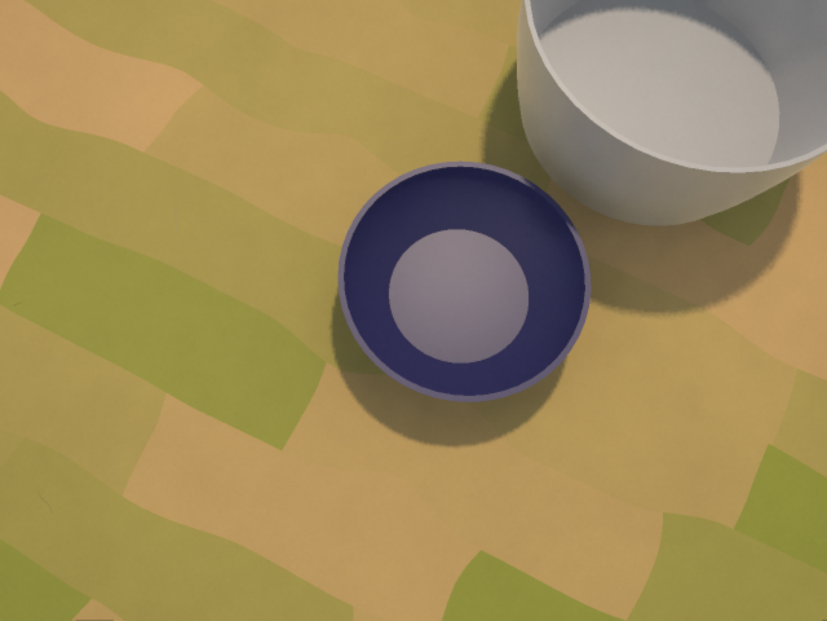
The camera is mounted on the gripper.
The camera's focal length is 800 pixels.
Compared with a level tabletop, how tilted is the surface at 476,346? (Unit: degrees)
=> Approx. 0°.
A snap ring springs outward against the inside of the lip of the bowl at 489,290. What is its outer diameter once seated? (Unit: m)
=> Approx. 0.090m.
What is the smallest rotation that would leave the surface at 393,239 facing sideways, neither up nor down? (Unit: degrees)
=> Approx. 46°.
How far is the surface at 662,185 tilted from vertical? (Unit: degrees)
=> Approx. 6°.
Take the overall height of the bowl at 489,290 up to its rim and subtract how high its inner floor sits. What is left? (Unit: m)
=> Approx. 0.022m.
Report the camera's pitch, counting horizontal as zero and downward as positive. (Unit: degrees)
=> Approx. 73°.
